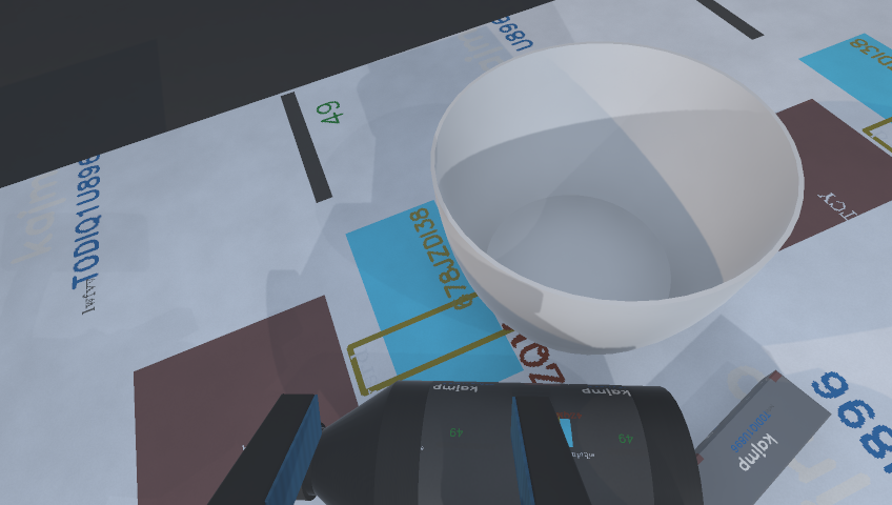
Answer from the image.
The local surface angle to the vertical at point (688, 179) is 14 degrees.
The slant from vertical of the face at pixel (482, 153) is 10 degrees.
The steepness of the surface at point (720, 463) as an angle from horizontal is 0 degrees.
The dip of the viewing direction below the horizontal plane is 57 degrees.
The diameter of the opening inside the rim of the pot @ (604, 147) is 13.9 centimeters.
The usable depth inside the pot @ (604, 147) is 9.2 centimeters.
